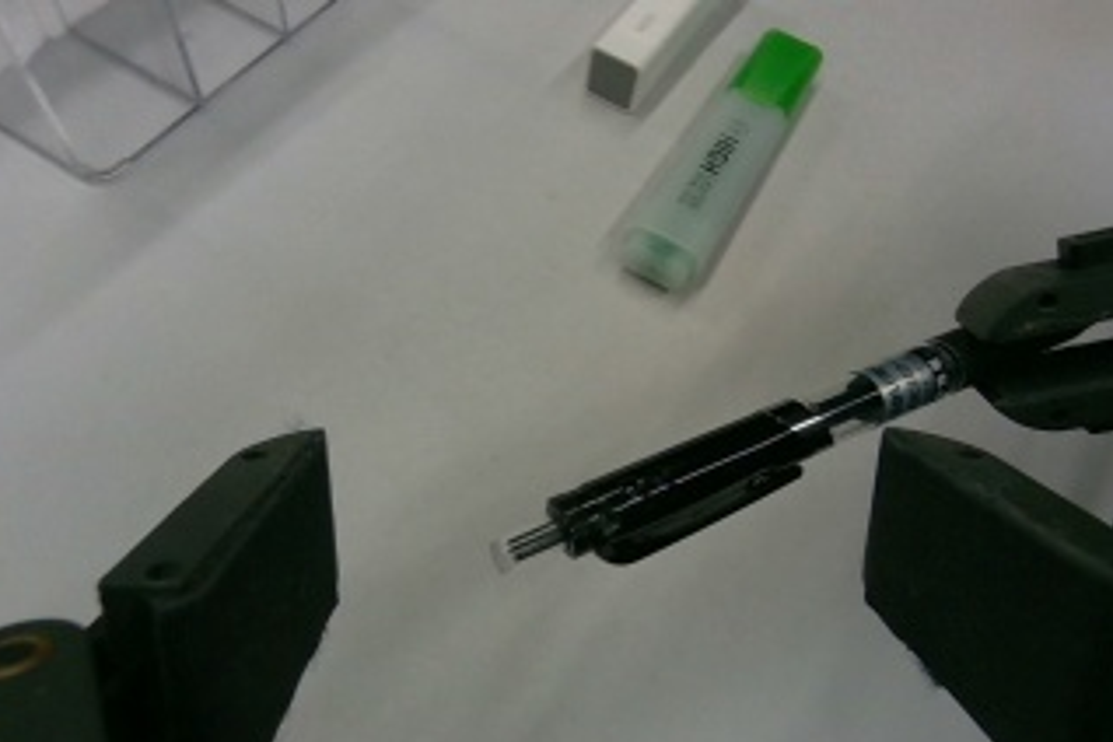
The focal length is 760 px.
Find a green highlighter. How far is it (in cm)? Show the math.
Position in the image: (687, 208)
Edge pixels: (684, 137), (759, 181)
Size in the image = √((759 - 684)² + (181 - 137)²) = 87 px
True size ≈ 2.8 cm
Depth = focal length × true size / size in the image = 760 × 2.8 / 87 = 24.5 cm
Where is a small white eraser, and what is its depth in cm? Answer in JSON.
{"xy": [642, 61], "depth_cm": 24.4}
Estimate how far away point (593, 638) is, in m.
0.179
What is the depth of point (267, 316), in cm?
20.9
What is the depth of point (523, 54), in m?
0.269
